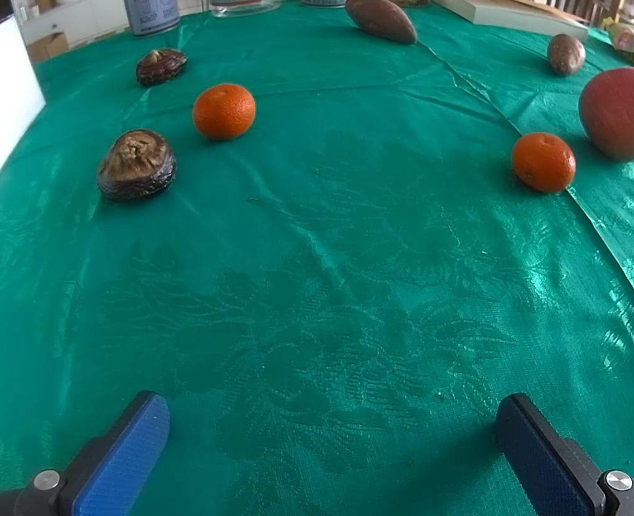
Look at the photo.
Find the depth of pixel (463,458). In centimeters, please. Pixel (463,458) sits about 9.8 centimeters away.
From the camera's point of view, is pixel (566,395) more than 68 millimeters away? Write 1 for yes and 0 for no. 1
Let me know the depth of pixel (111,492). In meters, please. It's 0.069 meters away.
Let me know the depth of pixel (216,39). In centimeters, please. 33.3 centimeters or so.
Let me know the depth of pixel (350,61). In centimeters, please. Estimated at 27.6 centimeters.
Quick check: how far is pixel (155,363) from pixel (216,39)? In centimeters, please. 33.2 centimeters or so.
